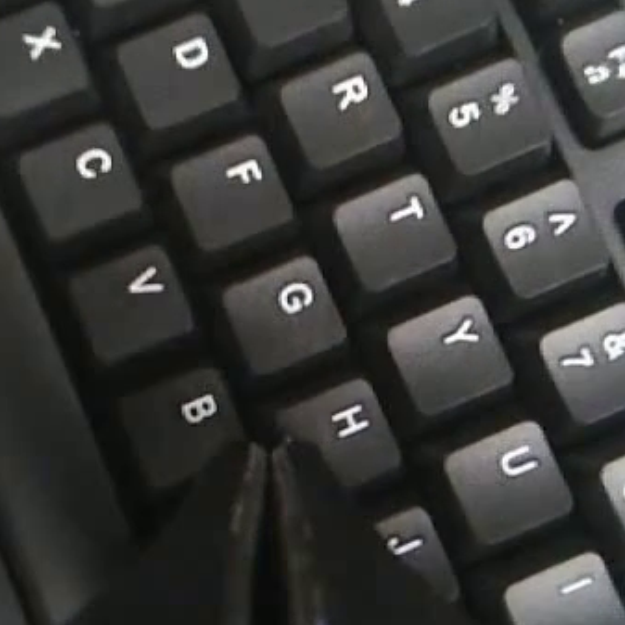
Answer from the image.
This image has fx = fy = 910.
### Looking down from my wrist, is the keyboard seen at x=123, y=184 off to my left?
Yes.

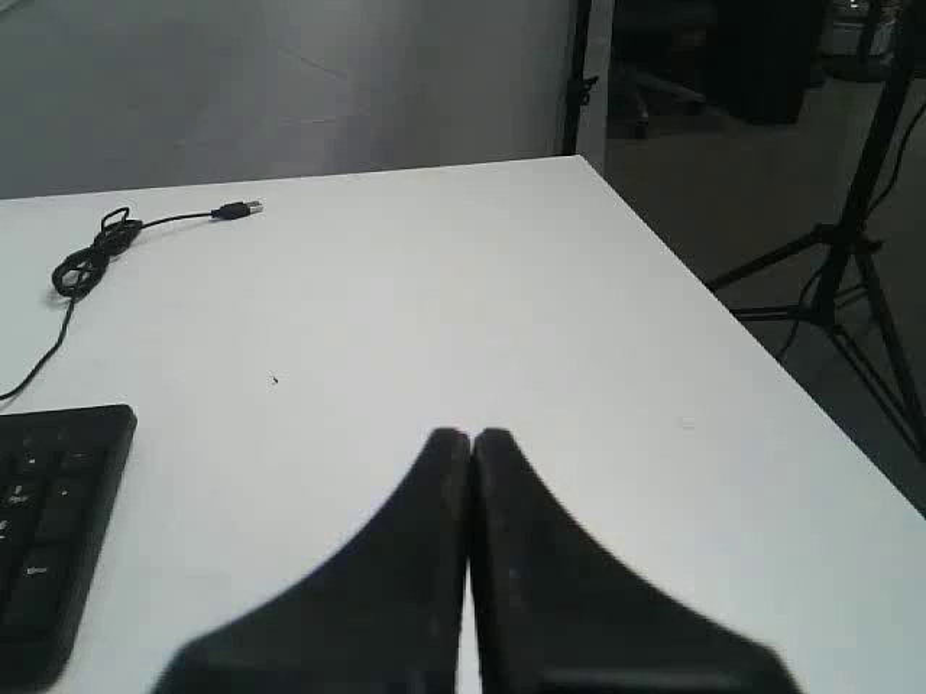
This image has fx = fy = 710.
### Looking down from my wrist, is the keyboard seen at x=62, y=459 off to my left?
Yes.

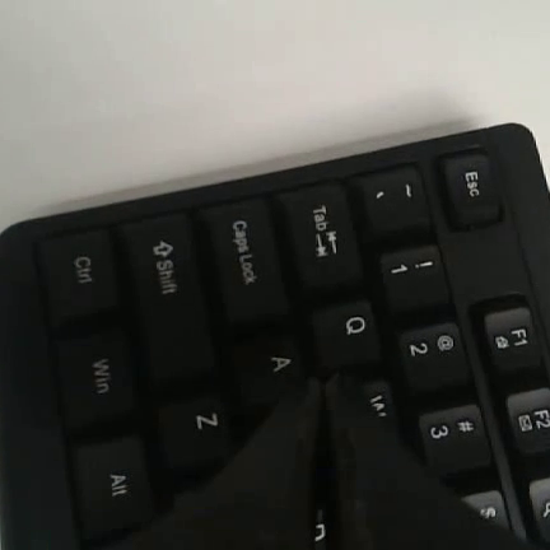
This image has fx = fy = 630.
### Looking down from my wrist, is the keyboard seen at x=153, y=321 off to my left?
Yes.

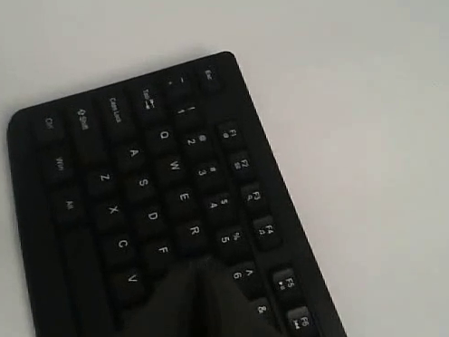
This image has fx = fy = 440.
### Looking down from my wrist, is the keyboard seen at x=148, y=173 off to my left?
Yes.

